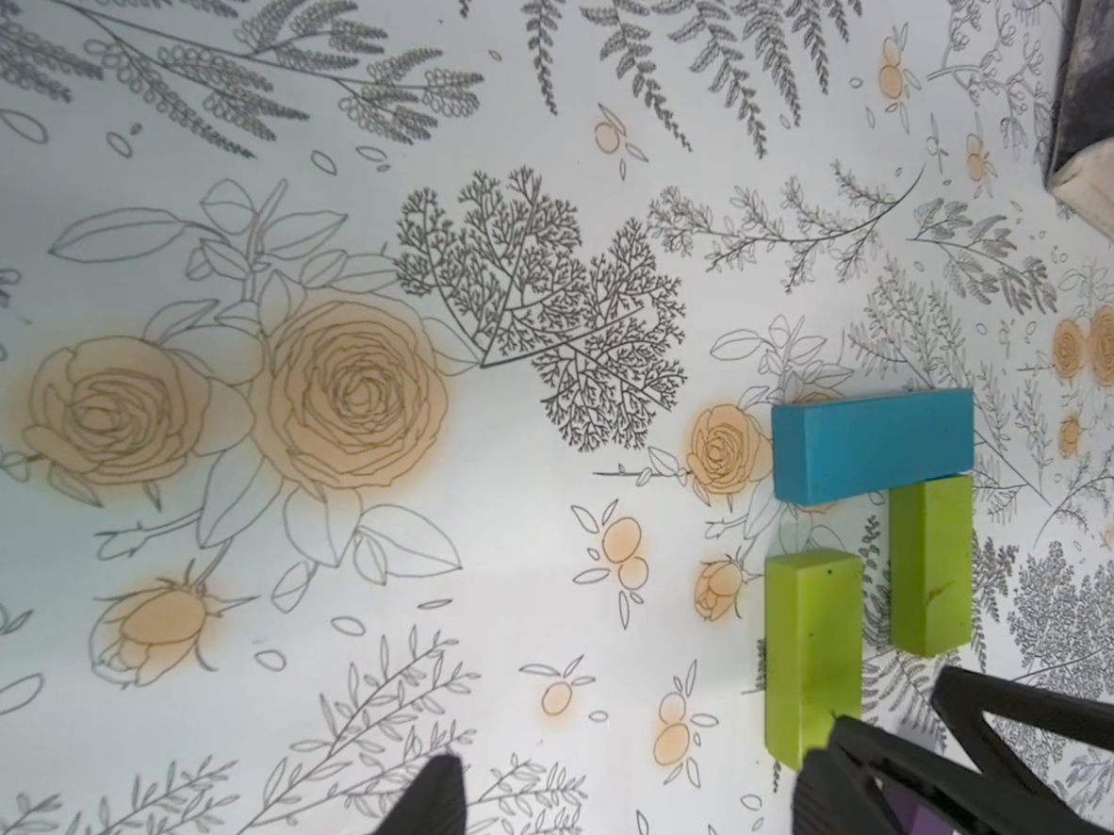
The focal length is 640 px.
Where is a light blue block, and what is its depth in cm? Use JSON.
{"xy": [852, 447], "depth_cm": 20.3}
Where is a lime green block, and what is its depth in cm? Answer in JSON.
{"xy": [814, 581], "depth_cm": 19.6}
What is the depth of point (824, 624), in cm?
19.8
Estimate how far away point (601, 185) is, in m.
0.169
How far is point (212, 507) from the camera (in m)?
0.126
